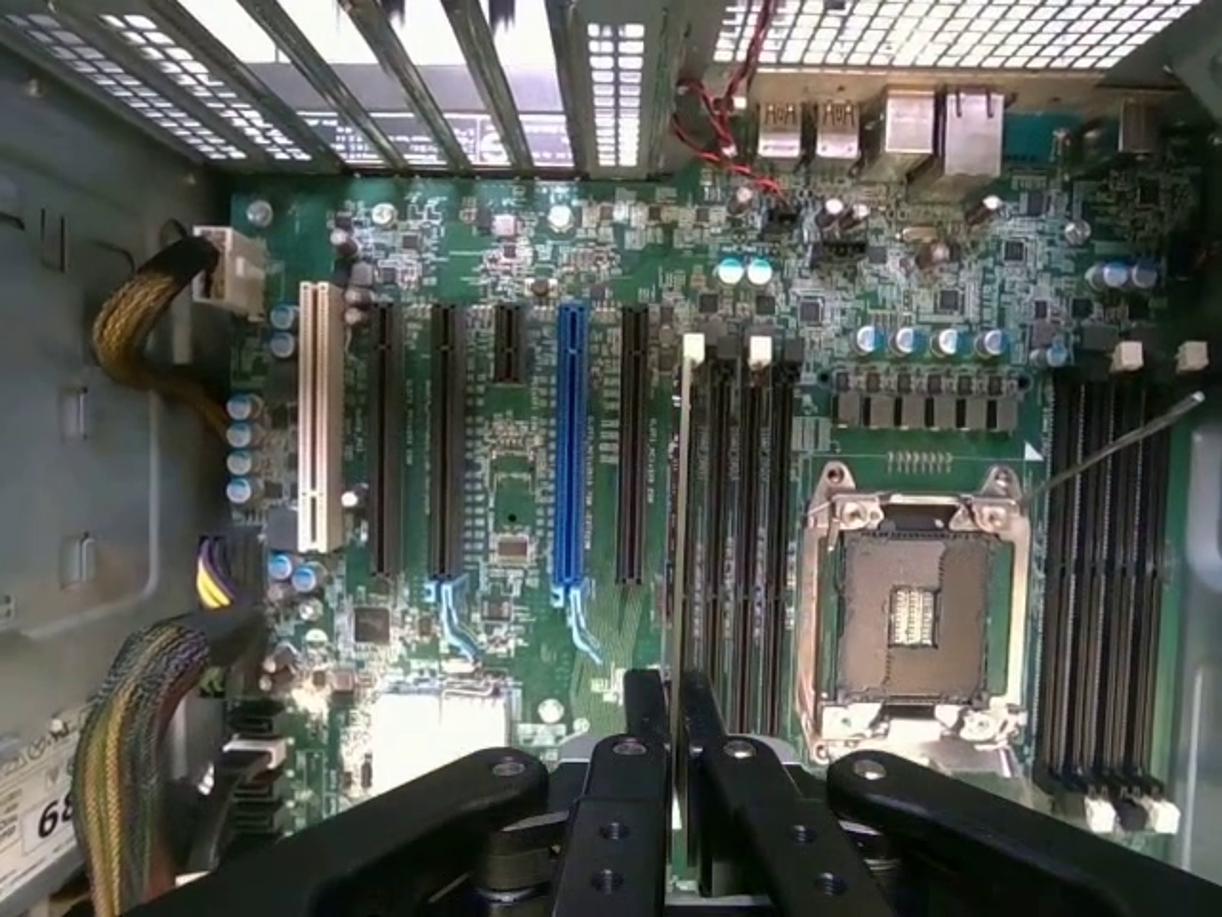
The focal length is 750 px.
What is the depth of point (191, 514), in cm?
24.2
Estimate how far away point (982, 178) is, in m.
0.221
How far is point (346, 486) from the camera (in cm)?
25.2
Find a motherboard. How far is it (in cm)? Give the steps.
Pixel: (569, 434)
Edges: (230, 471), (1169, 474)
Span in the image = sqrt((1169 - 230)**2 + (474 - 471)**2) = 939 px
Real span ~ 30.8 cm
Depth = focal length * real span / span in the image = 750 * 30.8 / 939 = 24.6 cm
